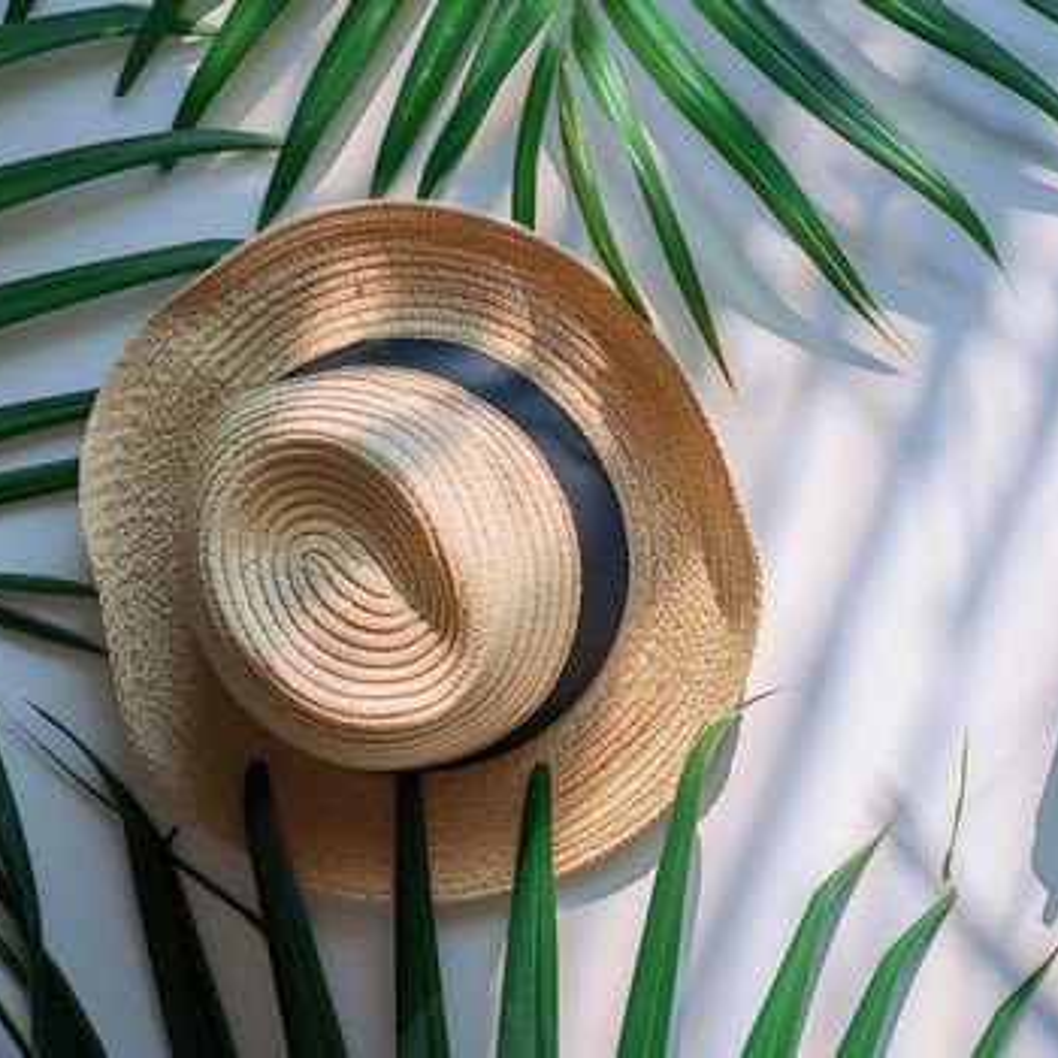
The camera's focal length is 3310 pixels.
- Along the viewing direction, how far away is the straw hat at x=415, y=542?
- Close to 1.14 m.
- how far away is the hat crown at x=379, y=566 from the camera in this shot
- About 1.15 m.
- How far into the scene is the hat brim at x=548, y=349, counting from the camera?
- Depth: 1.22 m.
